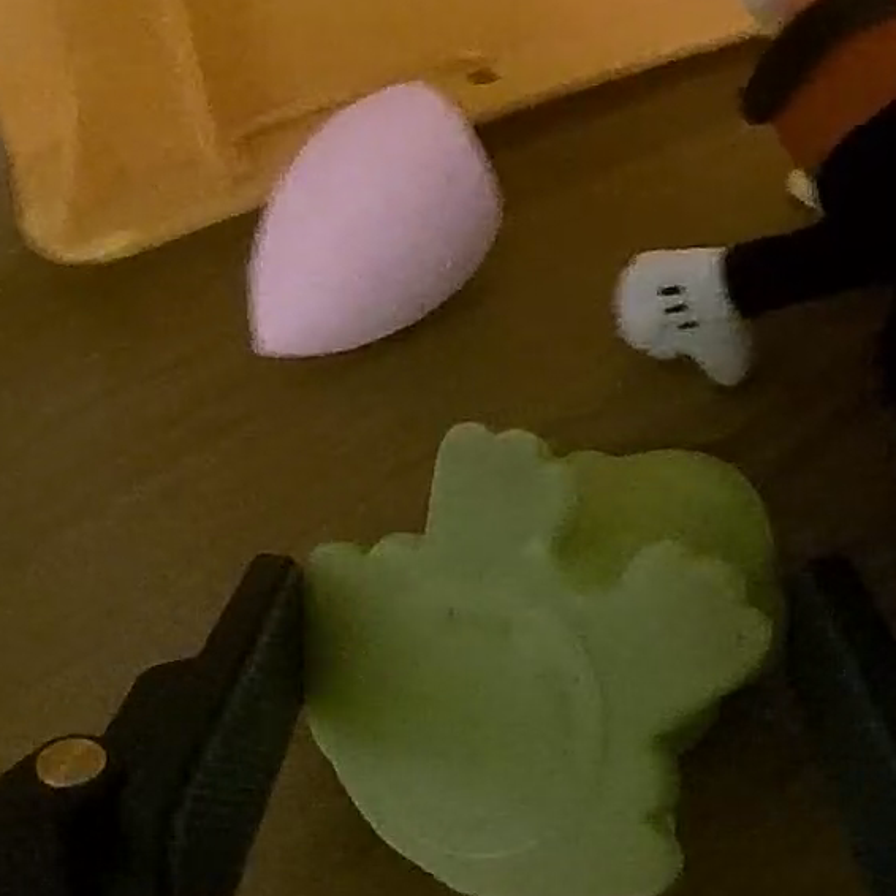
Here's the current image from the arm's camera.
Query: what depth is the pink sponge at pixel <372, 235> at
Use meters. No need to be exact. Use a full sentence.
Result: Measured from the camera, the pink sponge at pixel <372, 235> is 0.16 meters away.
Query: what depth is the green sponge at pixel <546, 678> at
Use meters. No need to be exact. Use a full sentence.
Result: Measured from the camera, the green sponge at pixel <546, 678> is 0.10 meters away.
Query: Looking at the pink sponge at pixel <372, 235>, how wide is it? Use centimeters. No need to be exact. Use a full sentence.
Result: A gripper closing on the pink sponge at pixel <372, 235> needs an opening of about 5 centimeters.
